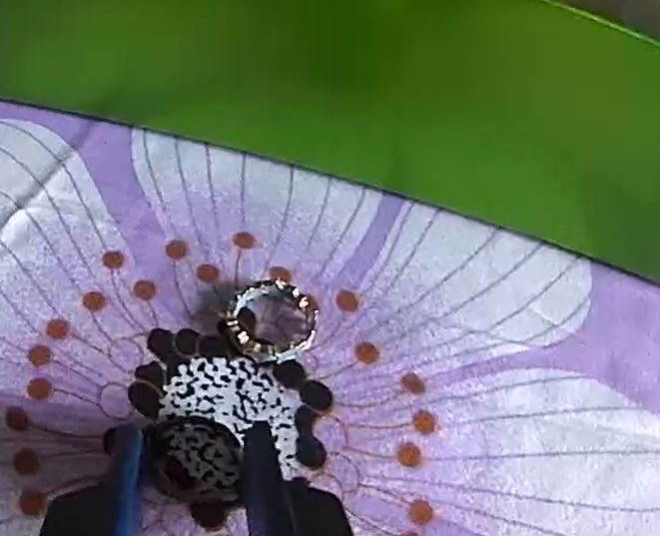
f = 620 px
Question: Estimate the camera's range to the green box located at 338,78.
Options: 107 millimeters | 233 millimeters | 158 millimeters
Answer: 158 millimeters

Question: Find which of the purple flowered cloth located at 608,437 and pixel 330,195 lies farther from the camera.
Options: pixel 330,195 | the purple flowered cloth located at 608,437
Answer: pixel 330,195

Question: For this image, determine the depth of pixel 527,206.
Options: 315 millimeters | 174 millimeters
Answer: 174 millimeters

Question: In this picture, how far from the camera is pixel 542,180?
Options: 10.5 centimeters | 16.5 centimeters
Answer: 16.5 centimeters

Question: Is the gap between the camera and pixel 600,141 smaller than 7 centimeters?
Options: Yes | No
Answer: No

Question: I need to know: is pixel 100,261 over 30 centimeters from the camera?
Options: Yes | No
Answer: No

